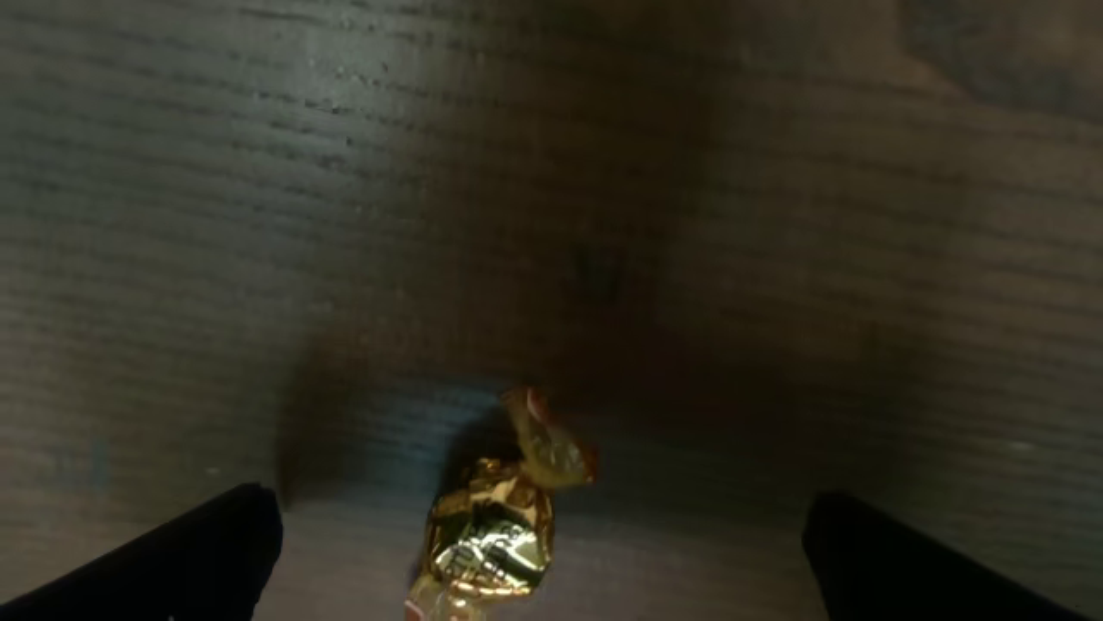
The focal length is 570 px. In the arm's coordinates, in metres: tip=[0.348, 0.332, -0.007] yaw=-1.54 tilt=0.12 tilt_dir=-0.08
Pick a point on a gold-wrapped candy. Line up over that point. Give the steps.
Gold-wrapped candy: pixel (492, 518)
Spot straight below the gripper: (550, 489)
Gap right in the image ≈ -0.009 m
Gap up in the image ≈ 0.001 m
Image right, in the arm's axes = (cos(yaw), sin(yaw)) = (cos(-1.54), sin(-1.54)) = (0.031, -1.000)
Image up, in the arm's axes = (-sin(yaw), cos(yaw)) = (1.000, 0.031)
Move = gap right × image right + gap up × image up = -0.009 × (0.031, -1.000) + 0.001 × (1.000, 0.031) = (0.001, 0.009) m
Goal = tip + move = (0.348, 0.332) + (0.001, 0.009) = (0.349, 0.341) m
Length of the move = √(0.001² + 0.009²) = 0.009 m
Lined up before moving (within 0.02 m)? 0.009 < 0.02, so yes
